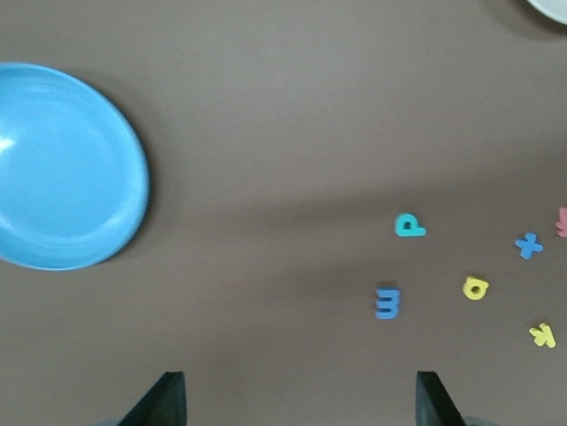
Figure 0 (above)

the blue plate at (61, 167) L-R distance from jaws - 259 mm left
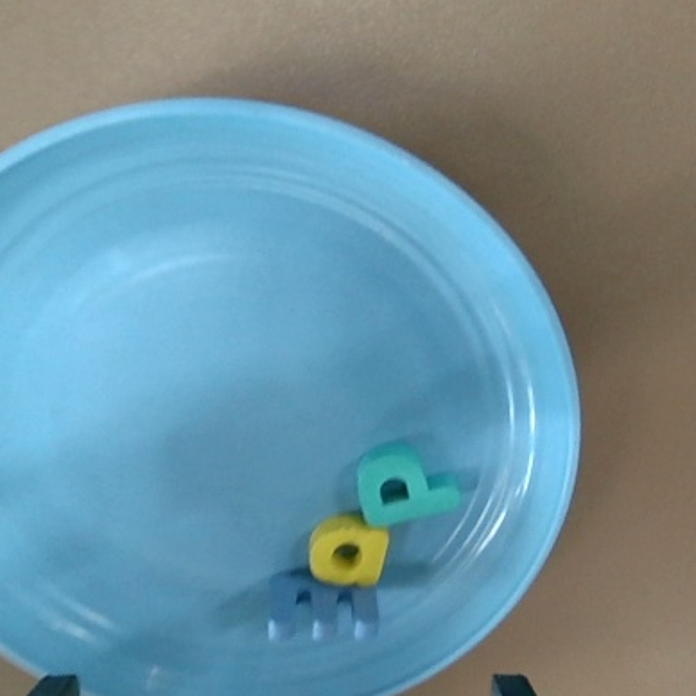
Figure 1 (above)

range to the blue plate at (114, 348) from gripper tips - 104 mm
